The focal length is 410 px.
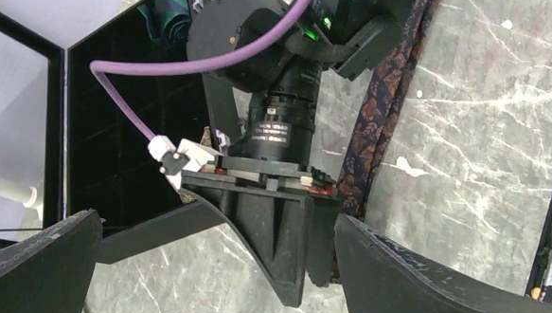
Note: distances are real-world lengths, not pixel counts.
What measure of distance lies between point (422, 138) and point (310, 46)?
19.0 cm

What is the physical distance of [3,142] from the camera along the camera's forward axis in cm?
54.0

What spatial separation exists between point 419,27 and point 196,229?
34.8 centimetres

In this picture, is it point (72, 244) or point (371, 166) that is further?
point (371, 166)

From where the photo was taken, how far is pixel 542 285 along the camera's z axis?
0.36 meters

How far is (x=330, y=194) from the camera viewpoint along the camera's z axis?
35.1 centimetres

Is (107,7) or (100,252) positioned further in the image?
(107,7)

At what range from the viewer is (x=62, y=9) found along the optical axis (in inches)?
26.19

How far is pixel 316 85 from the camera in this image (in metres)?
0.35

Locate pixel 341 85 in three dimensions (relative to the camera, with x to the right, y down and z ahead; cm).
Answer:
(7.6, -8.4, 50.3)

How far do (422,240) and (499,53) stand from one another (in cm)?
20.5

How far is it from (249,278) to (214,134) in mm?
169

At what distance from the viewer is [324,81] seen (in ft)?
1.69

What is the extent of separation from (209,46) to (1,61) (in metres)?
0.44

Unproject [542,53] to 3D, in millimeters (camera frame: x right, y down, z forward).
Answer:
(255, -98, 425)

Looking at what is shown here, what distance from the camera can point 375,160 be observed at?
1.461 ft

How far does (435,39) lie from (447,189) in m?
0.17

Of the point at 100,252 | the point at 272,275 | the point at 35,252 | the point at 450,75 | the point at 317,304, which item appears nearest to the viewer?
the point at 35,252

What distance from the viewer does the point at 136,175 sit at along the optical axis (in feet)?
1.69

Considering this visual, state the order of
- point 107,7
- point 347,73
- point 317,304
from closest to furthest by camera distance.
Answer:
point 347,73
point 317,304
point 107,7

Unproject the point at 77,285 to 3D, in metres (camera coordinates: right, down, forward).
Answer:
(-0.063, 0.041, 0.121)

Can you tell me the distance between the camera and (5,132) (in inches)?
21.42

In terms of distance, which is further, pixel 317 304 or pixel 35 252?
pixel 317 304
